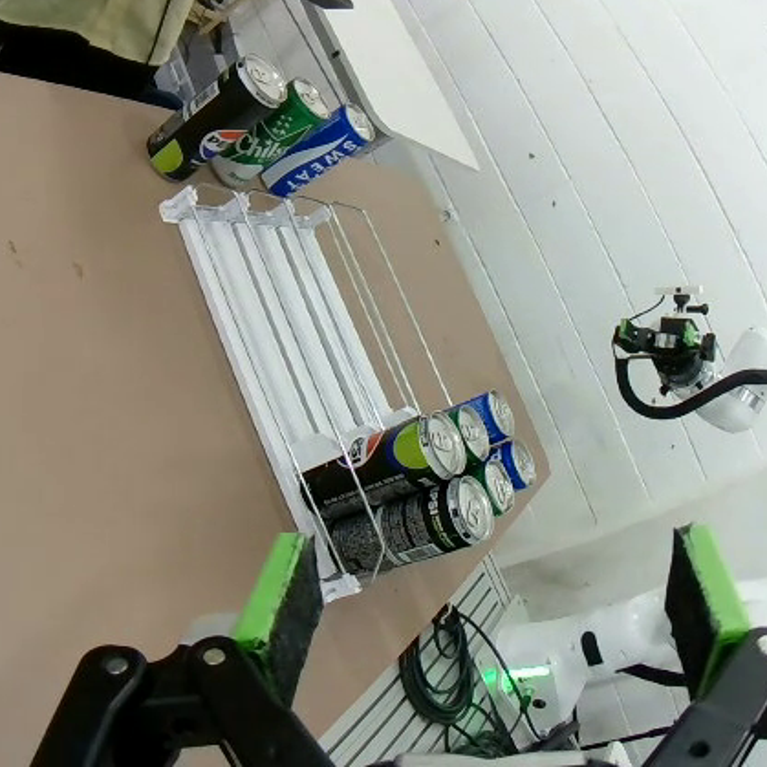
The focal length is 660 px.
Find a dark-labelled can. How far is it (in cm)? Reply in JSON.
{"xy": [447, 518], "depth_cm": 48.8}
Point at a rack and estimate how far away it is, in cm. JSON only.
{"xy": [270, 255], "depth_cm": 67.3}
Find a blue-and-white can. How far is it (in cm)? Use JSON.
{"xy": [517, 460], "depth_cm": 64.2}
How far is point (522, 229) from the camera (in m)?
2.01
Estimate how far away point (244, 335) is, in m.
0.59
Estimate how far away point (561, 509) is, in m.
2.02
